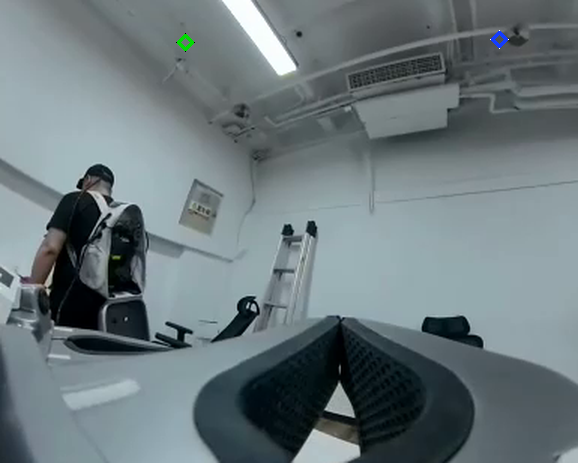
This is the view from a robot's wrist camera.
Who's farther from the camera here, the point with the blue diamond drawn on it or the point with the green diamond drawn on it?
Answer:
The point with the green diamond drawn on it, it's more distant.
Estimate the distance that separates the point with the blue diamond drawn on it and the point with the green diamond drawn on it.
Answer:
Just about 5.95 m.
